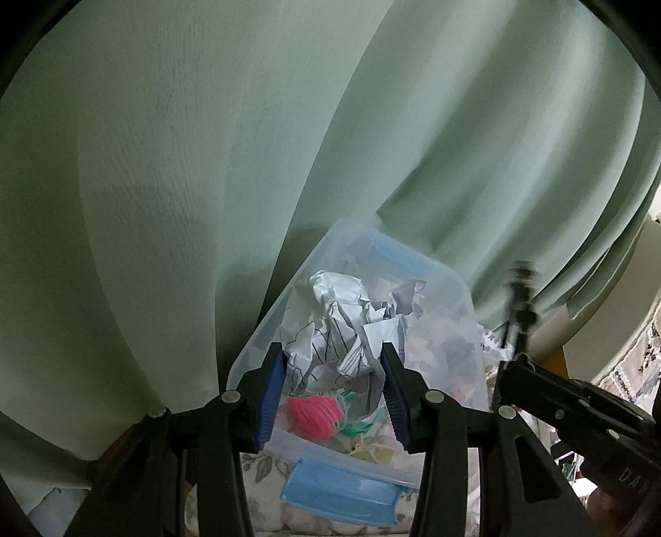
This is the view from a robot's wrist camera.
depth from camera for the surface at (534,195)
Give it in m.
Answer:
Roughly 0.349 meters.
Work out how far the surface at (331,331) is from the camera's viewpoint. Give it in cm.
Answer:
Looks like 11.1 centimeters.
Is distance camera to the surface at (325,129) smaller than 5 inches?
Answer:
no
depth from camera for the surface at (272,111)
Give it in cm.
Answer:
I'd estimate 16.3 centimeters.
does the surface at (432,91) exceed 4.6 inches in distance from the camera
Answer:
yes
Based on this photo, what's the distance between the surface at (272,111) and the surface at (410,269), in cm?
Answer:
Around 27.5 centimeters, point to point.
